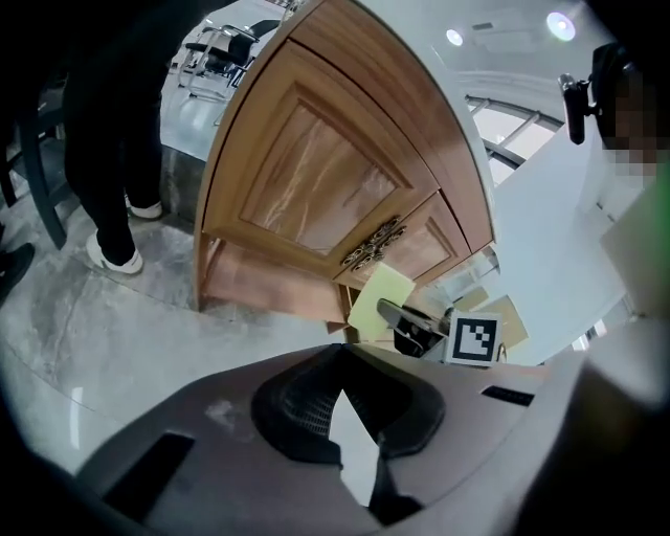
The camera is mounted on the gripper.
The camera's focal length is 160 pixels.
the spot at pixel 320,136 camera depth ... 15.2 cm
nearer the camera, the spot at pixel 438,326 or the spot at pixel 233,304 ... the spot at pixel 438,326
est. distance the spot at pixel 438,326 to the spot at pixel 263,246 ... 30.5 cm
